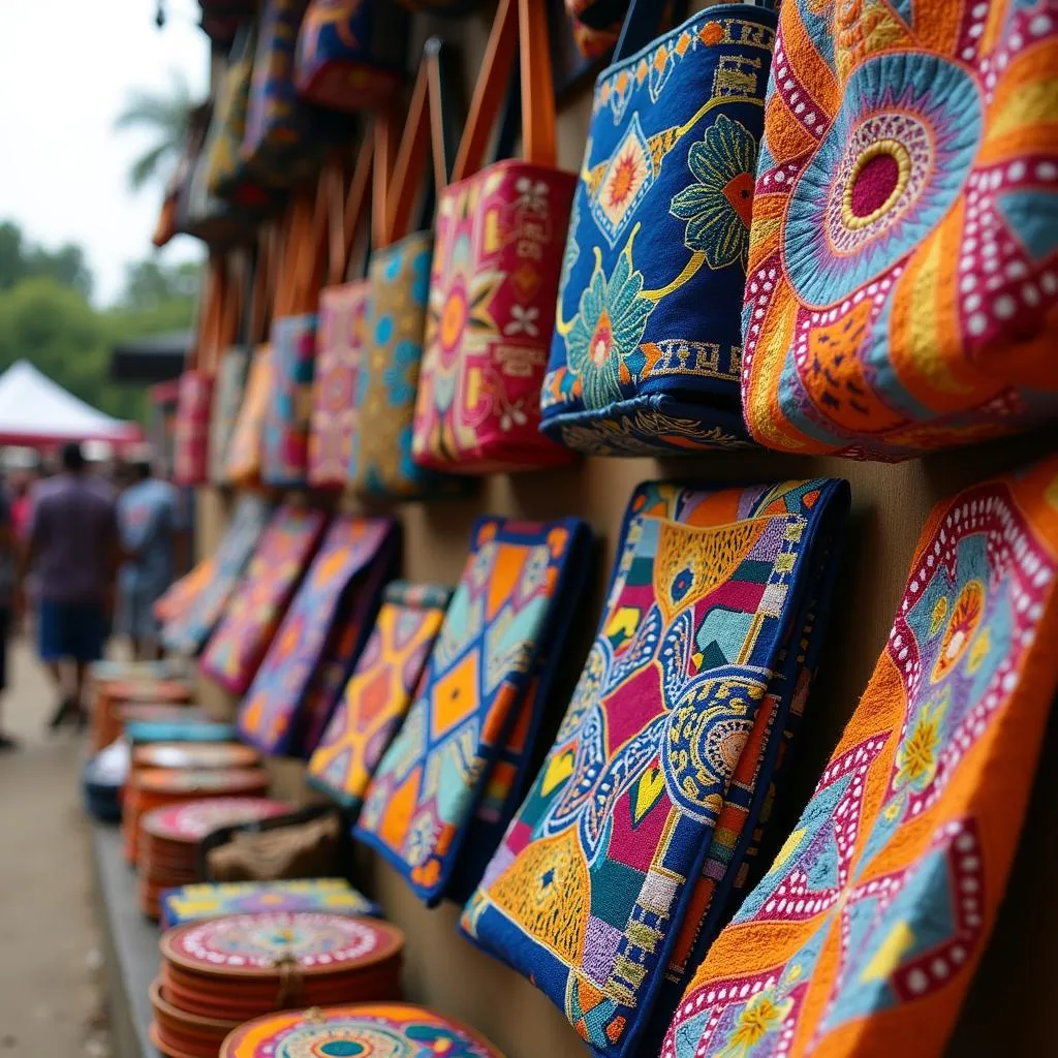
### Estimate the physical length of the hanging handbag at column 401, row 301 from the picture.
1.5 feet.

